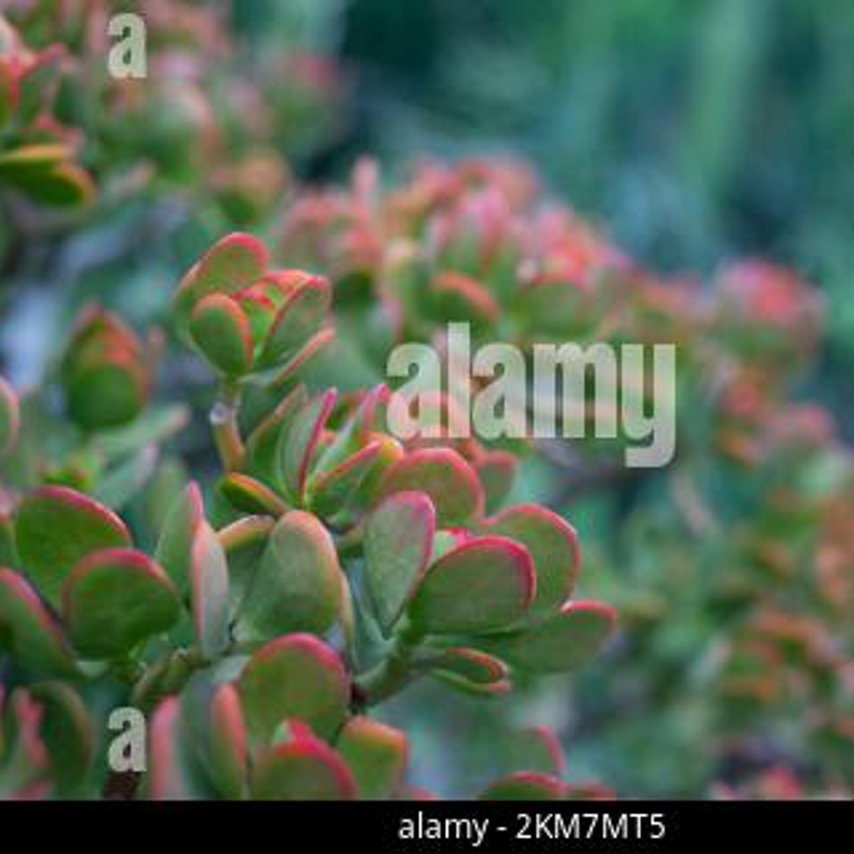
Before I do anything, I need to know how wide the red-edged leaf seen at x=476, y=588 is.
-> 2.3 cm
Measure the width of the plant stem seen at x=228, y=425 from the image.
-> 0.7 cm
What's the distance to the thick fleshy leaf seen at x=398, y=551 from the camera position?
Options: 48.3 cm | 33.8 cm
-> 48.3 cm
